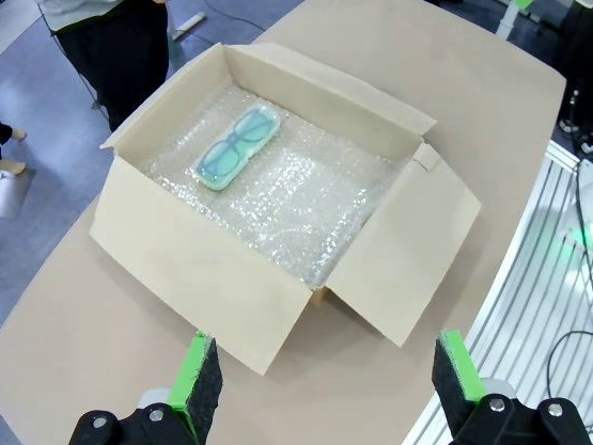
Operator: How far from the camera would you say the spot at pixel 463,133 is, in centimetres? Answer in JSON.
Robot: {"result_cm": 61.9}
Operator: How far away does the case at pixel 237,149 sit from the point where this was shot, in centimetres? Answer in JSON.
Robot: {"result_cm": 57.5}
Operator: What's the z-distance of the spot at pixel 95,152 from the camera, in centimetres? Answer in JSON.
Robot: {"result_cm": 179.2}
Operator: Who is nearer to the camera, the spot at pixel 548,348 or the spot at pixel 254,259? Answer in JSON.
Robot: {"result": "spot at pixel 254,259"}
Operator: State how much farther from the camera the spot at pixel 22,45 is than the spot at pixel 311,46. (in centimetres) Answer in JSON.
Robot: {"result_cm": 160.2}
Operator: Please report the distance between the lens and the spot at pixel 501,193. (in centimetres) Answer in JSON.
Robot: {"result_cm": 57.0}
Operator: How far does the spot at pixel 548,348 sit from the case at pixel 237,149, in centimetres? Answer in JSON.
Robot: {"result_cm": 66.3}
